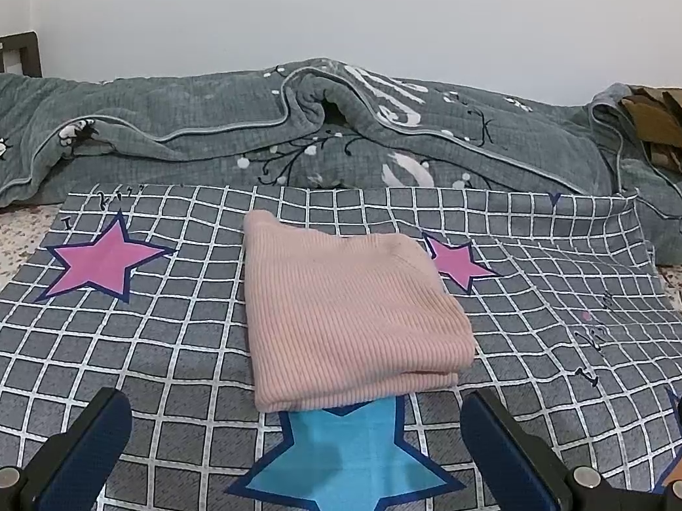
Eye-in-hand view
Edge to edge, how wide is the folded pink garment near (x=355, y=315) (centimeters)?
Around 18.9 cm
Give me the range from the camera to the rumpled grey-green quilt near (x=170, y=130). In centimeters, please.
Around 60.7 cm
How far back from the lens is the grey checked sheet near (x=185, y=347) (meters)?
Around 0.360 m
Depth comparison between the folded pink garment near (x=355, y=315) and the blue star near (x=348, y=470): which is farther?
The folded pink garment
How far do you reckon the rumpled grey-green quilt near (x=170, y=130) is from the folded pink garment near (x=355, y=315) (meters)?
Around 0.460 m
